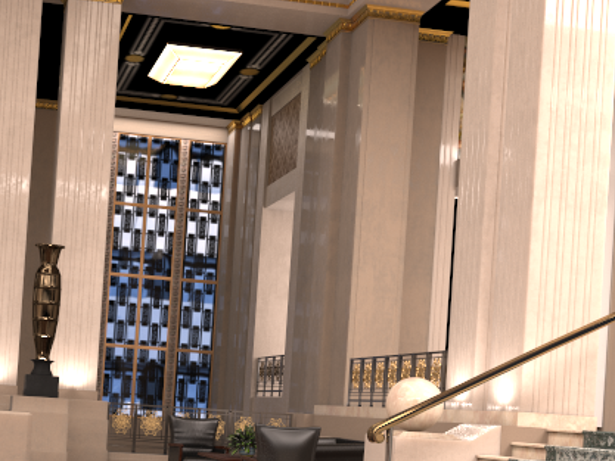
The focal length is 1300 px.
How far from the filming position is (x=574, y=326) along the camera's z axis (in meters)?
11.5

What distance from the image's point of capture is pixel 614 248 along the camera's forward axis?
62.1ft

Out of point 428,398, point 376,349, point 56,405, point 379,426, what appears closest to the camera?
point 379,426

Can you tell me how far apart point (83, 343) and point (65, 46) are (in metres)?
3.89

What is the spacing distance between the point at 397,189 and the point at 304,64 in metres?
3.93

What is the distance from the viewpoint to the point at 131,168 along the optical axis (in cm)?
2464

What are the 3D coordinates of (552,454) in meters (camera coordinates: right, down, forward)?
(1.96, 1.80, 10.47)

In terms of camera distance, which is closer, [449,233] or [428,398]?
[428,398]

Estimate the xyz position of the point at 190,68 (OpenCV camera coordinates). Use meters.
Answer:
(-1.86, -2.54, 20.91)

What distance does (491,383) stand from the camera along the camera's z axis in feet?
39.2

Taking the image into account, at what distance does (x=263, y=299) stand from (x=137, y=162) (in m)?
4.19

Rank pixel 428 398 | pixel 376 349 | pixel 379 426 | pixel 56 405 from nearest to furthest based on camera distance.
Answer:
pixel 379 426, pixel 428 398, pixel 56 405, pixel 376 349

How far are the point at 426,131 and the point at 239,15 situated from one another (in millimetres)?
3020

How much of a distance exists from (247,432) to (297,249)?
6.20m

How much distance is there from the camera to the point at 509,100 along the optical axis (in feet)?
40.4

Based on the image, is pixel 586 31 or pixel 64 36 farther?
pixel 64 36

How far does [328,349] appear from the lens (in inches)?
693

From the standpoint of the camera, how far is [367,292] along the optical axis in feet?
56.1

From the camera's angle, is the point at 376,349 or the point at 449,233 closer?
the point at 376,349

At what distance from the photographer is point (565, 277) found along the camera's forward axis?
37.9 ft

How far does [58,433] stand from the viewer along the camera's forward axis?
14.9 metres

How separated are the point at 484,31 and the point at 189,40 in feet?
25.9

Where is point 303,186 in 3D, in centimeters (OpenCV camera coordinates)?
(-8, -65, 1997)
